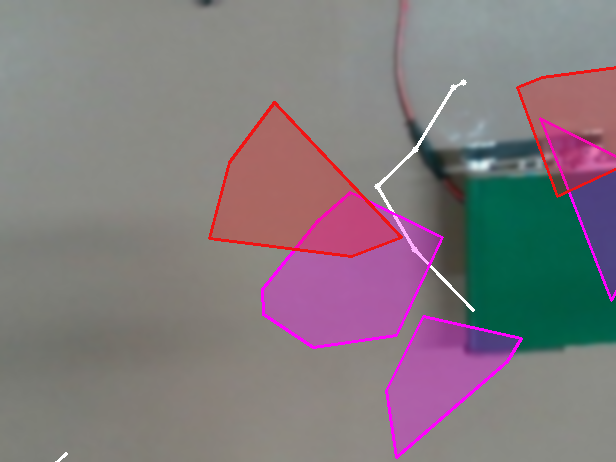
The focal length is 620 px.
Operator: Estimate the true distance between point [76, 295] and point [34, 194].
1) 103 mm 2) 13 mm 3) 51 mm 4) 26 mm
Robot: 1) 103 mm
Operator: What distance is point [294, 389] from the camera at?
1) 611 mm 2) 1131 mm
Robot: 1) 611 mm
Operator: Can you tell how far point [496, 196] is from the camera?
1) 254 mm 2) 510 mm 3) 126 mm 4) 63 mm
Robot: 2) 510 mm
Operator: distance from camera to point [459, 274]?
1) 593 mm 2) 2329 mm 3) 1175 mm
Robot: 1) 593 mm
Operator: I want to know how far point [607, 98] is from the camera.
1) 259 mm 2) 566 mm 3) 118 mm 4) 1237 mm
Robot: 2) 566 mm
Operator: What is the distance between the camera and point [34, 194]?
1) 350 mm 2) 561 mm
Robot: 2) 561 mm
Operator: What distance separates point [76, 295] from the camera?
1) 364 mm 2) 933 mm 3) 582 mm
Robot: 3) 582 mm
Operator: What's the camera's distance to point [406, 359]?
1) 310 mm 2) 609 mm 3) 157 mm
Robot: 2) 609 mm
